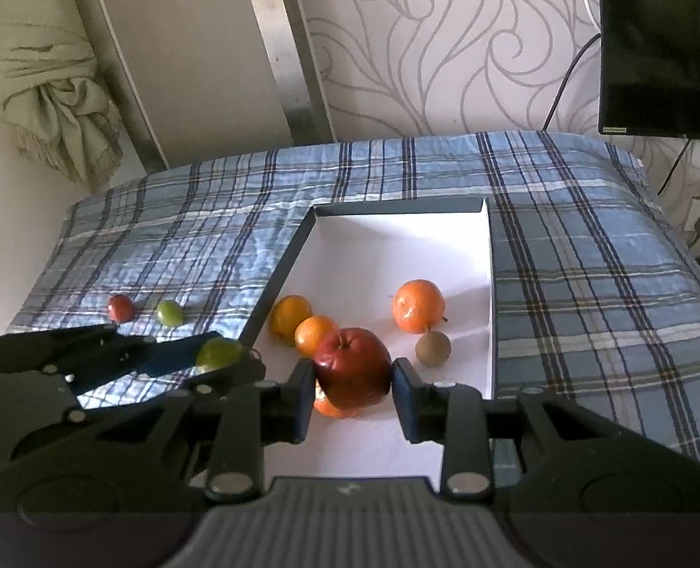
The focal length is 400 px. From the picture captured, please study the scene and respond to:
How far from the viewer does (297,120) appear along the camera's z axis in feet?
2.02

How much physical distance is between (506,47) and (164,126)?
2.030ft

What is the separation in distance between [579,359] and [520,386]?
0.163ft

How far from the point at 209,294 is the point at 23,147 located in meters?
0.49

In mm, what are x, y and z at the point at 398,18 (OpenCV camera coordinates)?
(74, -408, 523)

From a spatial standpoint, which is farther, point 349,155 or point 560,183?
point 349,155

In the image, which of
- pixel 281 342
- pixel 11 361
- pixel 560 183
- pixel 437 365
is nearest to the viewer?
pixel 11 361

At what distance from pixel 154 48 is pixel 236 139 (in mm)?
234

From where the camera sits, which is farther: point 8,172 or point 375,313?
point 8,172

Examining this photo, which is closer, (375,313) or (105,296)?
(375,313)

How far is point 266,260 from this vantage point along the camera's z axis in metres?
0.41

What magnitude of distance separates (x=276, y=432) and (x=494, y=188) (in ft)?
1.33

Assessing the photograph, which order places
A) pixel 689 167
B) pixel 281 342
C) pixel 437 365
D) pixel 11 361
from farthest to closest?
pixel 689 167
pixel 281 342
pixel 437 365
pixel 11 361

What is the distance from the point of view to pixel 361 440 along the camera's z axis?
0.24 m

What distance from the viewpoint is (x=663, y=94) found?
1.403ft

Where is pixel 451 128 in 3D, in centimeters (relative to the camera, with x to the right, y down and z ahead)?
(17.5, -26.5, 64.3)

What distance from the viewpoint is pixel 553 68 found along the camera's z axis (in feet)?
1.72

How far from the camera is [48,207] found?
610mm

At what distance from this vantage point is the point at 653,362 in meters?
0.22

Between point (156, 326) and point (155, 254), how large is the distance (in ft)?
0.46

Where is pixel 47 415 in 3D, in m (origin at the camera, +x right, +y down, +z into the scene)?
(-0.125, 0.056, 0.127)

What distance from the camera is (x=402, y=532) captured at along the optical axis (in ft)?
0.15

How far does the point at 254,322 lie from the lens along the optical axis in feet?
0.97
